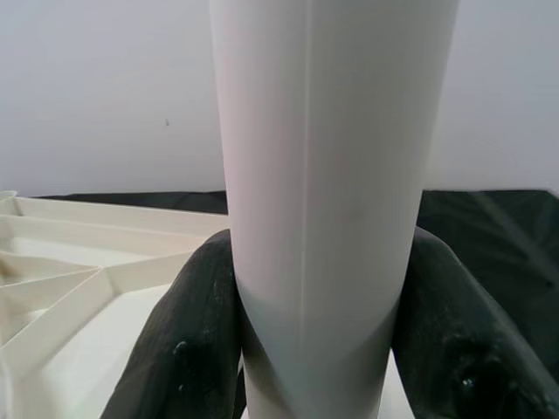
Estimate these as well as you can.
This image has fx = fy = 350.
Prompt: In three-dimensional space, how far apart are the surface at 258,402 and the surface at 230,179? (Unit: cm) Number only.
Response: 5

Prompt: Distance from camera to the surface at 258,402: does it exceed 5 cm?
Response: yep

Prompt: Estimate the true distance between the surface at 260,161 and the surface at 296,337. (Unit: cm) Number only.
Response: 3

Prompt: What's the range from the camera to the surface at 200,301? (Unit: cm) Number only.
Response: 6

